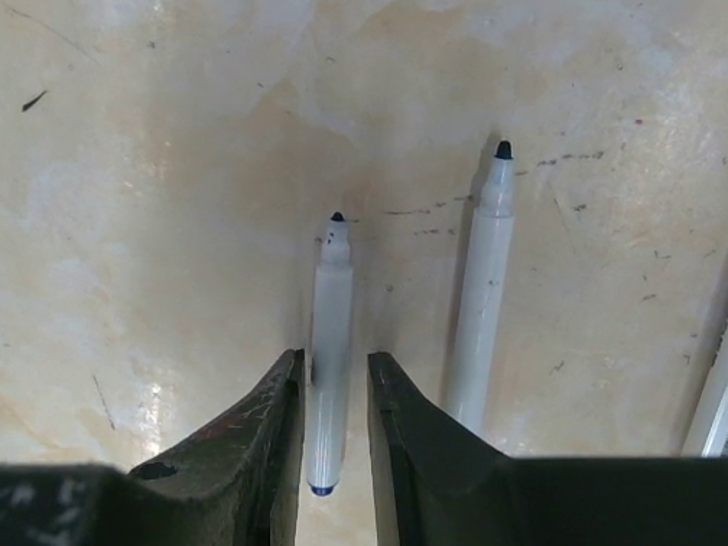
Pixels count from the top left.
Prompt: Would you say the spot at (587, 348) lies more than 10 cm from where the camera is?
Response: Yes.

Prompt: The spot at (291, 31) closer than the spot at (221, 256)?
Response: Yes.

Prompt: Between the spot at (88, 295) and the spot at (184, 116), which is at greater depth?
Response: The spot at (88, 295).

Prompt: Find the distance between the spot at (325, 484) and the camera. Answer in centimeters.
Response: 16.2 cm.

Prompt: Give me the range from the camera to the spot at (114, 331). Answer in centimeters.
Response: 15.8 cm.

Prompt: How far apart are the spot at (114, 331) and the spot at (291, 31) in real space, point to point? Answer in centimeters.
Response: 9.5 cm.

